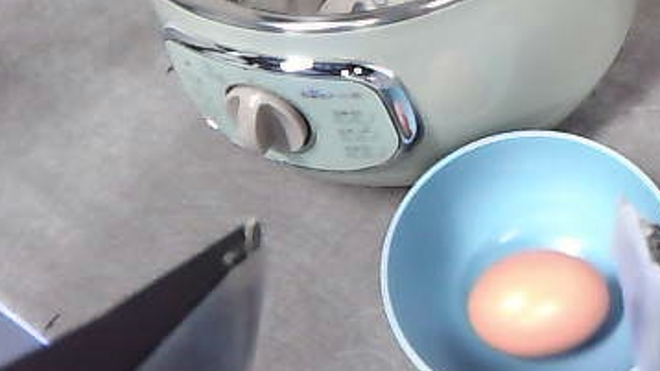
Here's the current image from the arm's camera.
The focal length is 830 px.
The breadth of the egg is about 5.9 cm.
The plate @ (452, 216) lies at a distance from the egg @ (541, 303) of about 5.9 cm.
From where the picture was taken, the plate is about 37.3 cm away.
